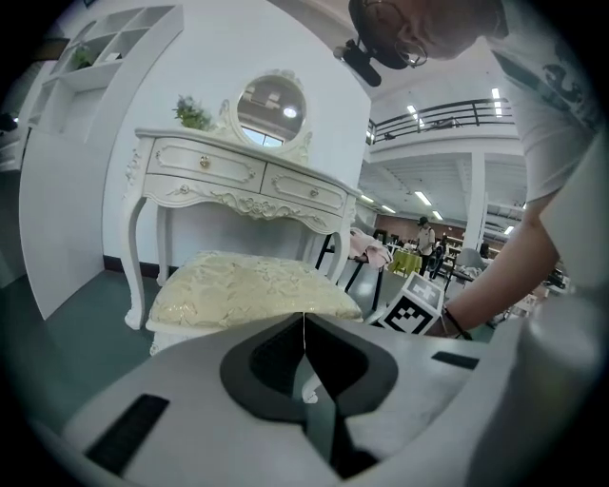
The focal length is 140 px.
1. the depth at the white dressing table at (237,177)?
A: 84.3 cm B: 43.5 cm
B
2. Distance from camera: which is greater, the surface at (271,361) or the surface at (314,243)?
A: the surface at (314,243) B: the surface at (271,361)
A
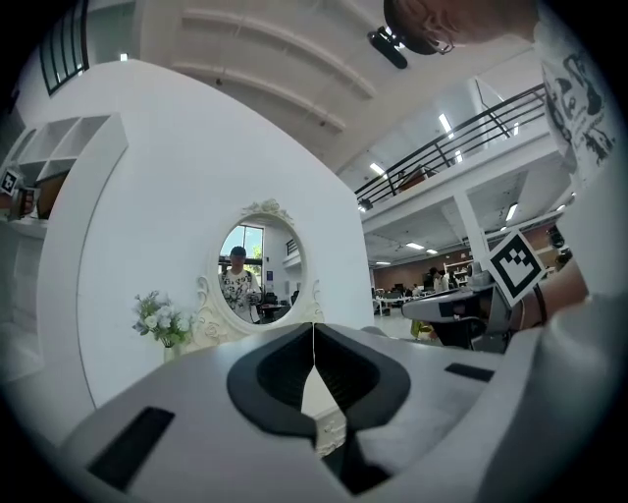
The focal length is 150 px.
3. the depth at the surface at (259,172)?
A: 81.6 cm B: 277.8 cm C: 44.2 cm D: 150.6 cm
A
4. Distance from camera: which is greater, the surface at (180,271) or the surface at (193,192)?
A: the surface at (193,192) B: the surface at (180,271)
A
